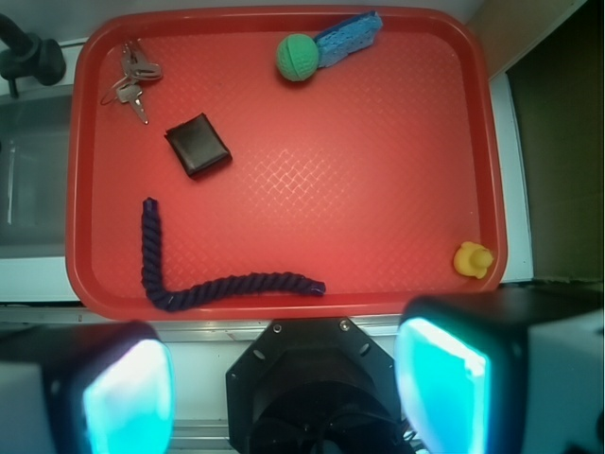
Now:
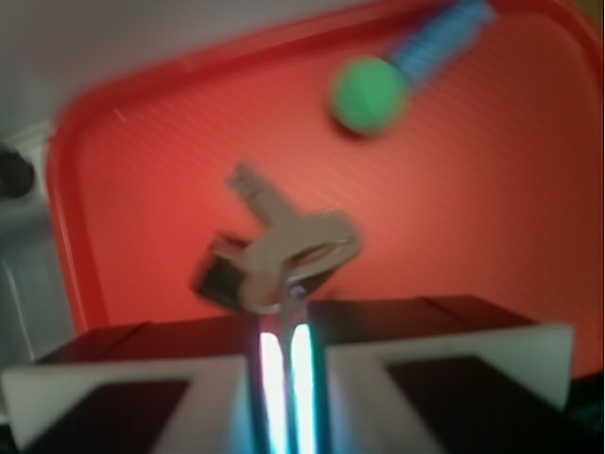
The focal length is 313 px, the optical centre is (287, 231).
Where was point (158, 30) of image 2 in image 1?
out of view
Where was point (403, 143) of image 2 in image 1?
[315, 93]
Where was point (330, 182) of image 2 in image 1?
[265, 107]
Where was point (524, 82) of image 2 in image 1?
[399, 71]
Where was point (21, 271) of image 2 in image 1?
[34, 134]
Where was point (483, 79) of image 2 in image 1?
[373, 65]
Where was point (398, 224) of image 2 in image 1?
[303, 141]
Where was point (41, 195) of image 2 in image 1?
[66, 84]
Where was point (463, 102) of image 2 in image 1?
[357, 76]
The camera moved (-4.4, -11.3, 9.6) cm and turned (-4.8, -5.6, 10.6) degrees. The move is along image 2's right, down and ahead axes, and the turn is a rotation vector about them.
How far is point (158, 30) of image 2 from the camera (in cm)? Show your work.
Match in image 1: out of view, so can't triangulate
Depth ≈ 18.6 cm
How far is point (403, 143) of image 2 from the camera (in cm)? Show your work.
Match in image 1: (315, 93)
Lens distortion: small
With the camera's turn undone = (315, 93) rotated by (4.8, 5.6, -10.6) degrees = (318, 53)
Parallax in y = 53 − 143 = -90 px
Pixels from centre = 53 − 231 = -178 px
Depth = (focal length × move down − pixels from centre × move ahead) / parallax = (313 × (-11.3) − (-178) × 9.6) / (-90) = (-3536.9 − (-1708.8)) / (-90) = -1828.1 / (-90) = 20.3 cm
